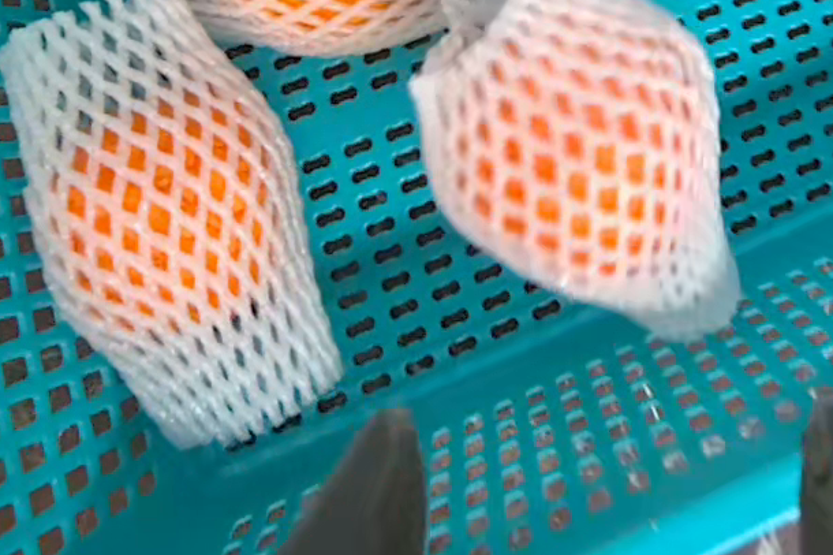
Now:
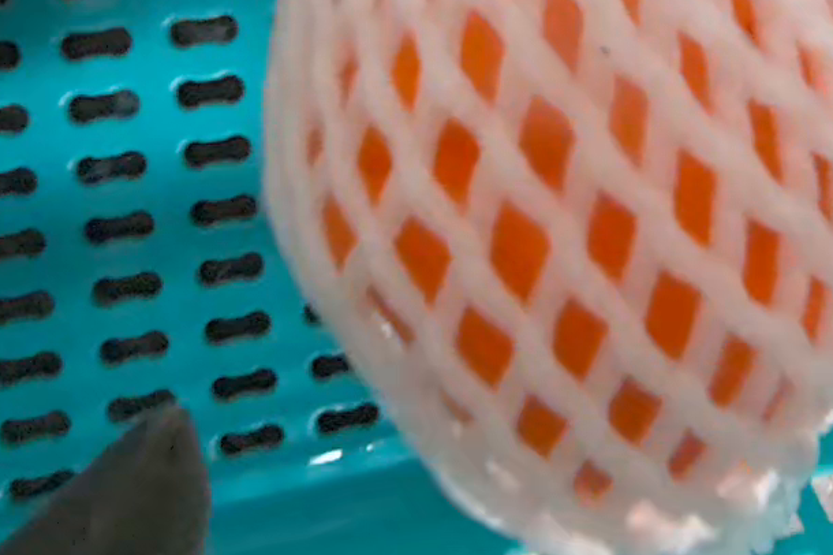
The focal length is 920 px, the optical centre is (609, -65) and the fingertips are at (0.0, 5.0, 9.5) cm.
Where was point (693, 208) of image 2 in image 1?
[601, 161]
